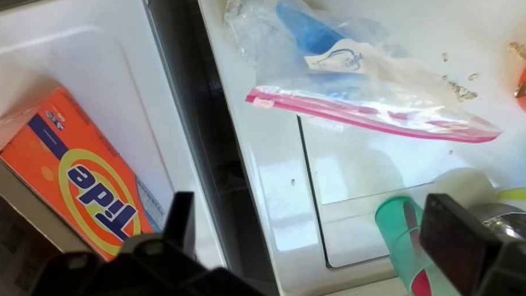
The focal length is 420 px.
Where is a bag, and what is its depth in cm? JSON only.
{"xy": [338, 75], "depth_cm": 33.9}
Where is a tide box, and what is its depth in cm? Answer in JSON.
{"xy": [37, 196], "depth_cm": 36.8}
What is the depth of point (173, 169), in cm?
57.5
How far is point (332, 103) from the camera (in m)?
0.333
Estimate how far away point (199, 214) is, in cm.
61.0
